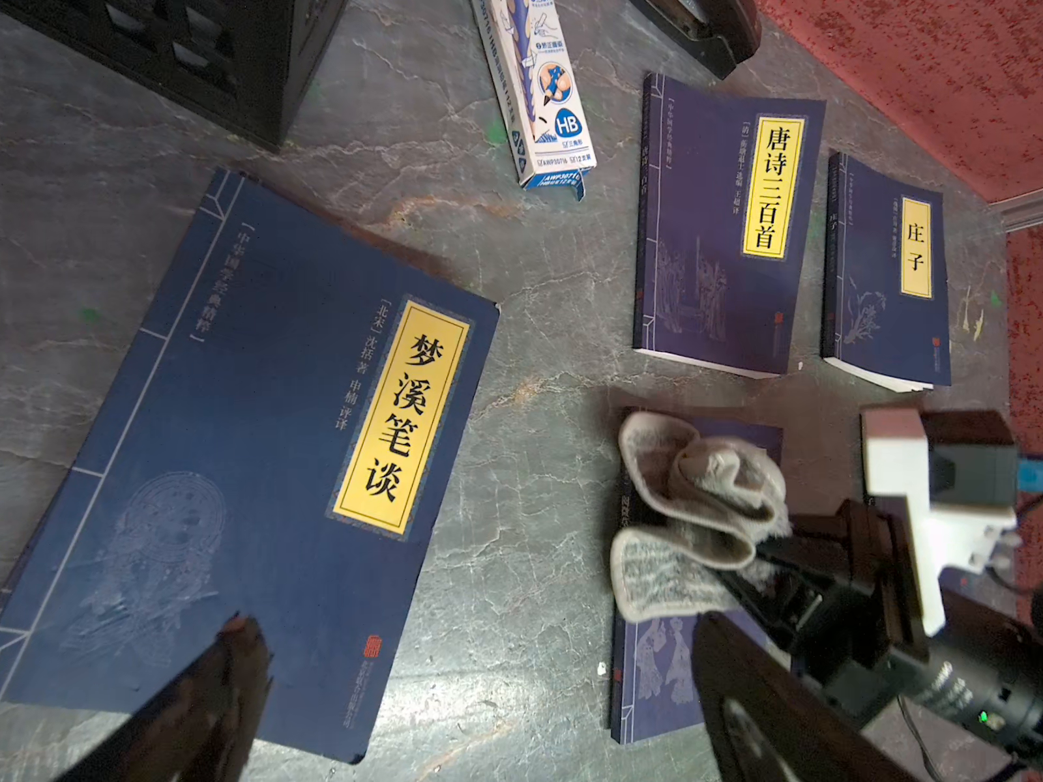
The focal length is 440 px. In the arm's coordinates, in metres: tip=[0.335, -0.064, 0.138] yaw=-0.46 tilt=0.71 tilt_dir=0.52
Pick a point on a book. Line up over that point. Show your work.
Book: pixel (665, 676)
Spot straight below the gripper: (378, 542)
Offset right in the picture ≈ 0.185 m
Offset up in the picture ≈ -0.099 m
Picture right, in the arm's axes = (cos(yaw), sin(yaw)) = (cos(-0.46), sin(-0.46)) = (0.896, -0.444)
Picture up, in the arm's axes = (-sin(yaw), cos(yaw)) = (0.444, 0.896)
Move = offset right * picture right + offset up * picture up = 0.185 * (0.896, -0.444) + (-0.099) * (0.444, 0.896) = (0.122, -0.171) m
Goal = tip + move = (0.335, -0.064) + (0.122, -0.171) = (0.457, -0.235) m
Distance to move = sqrt(0.122^2 + (-0.171)^2) = 0.210 m
Already lined up (within 0.02 m)? 0.210 >= 0.02, so no
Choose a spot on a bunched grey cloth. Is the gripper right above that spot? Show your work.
Bunched grey cloth: pixel (686, 500)
Spot straight below the gripper: (378, 542)
Offset right in the picture ≈ 0.170 m
Offset up in the picture ≈ 0.006 m
Picture right, in the arm's axes = (cos(yaw), sin(yaw)) = (cos(-0.46), sin(-0.46)) = (0.896, -0.444)
Picture up, in the arm's axes = (-sin(yaw), cos(yaw)) = (0.444, 0.896)
Move = offset right * picture right + offset up * picture up = 0.170 * (0.896, -0.444) + 0.006 * (0.444, 0.896) = (0.155, -0.070) m
Goal = tip + move = (0.335, -0.064) + (0.155, -0.070) = (0.490, -0.134) m
Distance to move = sqrt(0.155^2 + (-0.070)^2) = 0.170 m
Lined up (within 0.02 m)? 0.170 >= 0.02, so no
